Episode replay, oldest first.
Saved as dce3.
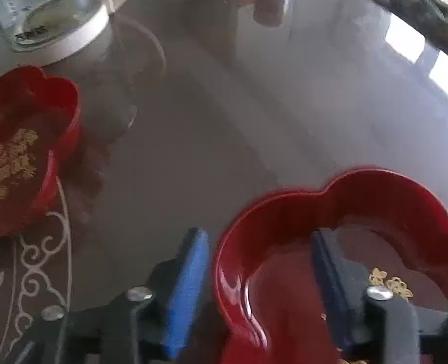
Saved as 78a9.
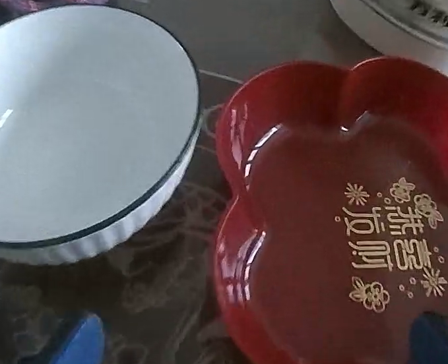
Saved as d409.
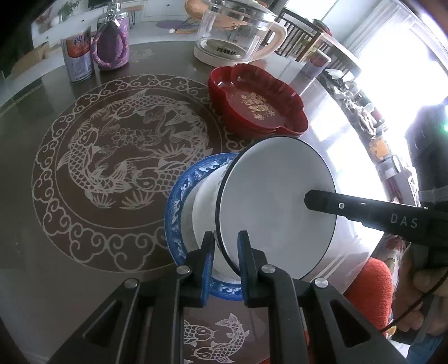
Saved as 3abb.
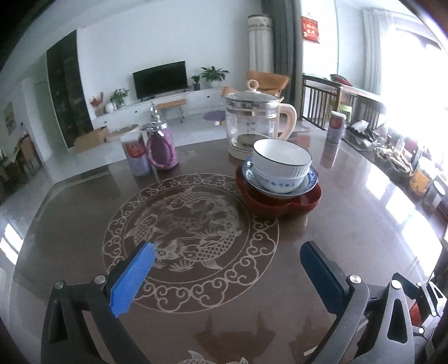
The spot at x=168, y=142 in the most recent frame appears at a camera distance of 41.8 cm.
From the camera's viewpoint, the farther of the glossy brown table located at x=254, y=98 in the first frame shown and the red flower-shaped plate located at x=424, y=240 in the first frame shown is the glossy brown table.
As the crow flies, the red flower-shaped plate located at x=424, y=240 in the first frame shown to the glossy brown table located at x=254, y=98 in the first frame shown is 18.7 cm.
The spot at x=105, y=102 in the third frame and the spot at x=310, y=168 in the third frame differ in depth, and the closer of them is the spot at x=310, y=168 in the third frame.
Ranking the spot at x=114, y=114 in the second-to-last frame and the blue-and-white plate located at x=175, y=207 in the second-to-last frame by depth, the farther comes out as the spot at x=114, y=114 in the second-to-last frame.
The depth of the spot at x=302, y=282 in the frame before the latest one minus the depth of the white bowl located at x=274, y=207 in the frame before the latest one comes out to -7.4 cm.
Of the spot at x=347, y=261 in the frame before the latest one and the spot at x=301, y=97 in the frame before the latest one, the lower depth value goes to the spot at x=347, y=261 in the frame before the latest one.
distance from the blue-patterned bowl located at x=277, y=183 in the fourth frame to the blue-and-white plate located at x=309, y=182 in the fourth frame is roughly 7.4 cm
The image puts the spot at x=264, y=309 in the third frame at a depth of 18.6 cm.
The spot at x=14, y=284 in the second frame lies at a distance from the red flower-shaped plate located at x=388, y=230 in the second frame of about 17.6 cm.
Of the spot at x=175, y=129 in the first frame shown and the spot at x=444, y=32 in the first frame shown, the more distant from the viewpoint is the spot at x=444, y=32 in the first frame shown.
